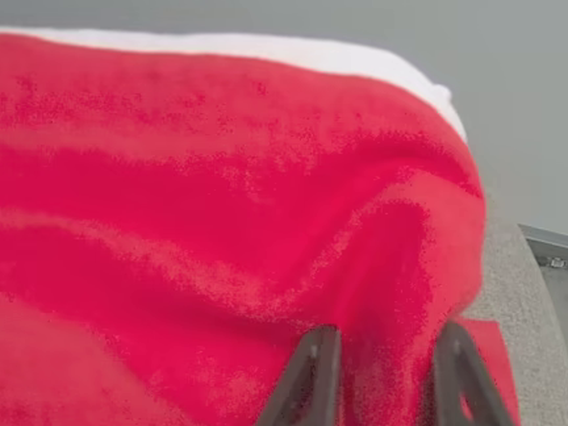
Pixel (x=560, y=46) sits 0.527 meters from the camera.
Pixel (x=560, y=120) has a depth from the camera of 0.587 meters.
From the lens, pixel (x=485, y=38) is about 0.529 meters away.
